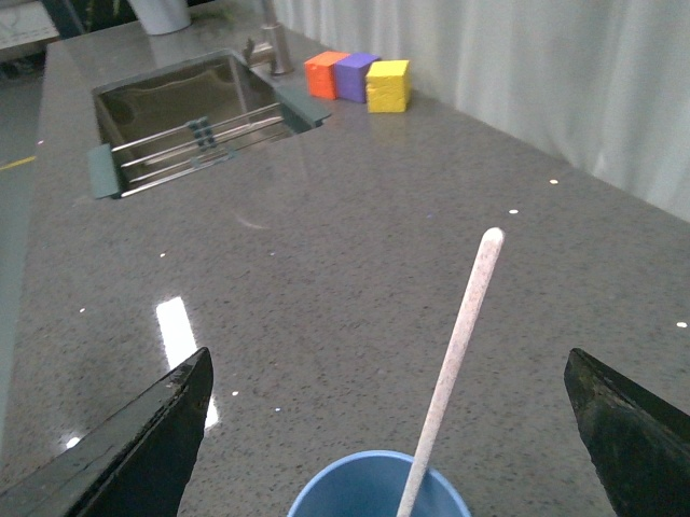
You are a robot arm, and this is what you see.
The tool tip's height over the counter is two hundred sixteen millimetres.
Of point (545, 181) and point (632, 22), point (632, 22) is higher.
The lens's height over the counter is three hundred one millimetres.
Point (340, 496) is eighty-six millimetres above the counter.
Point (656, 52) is one hundred thirty-four millimetres above the counter.
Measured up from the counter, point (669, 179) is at twenty-six millimetres.
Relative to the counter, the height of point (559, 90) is seventy-six millimetres.
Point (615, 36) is one hundred forty-two millimetres above the counter.
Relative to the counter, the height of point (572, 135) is thirty millimetres.
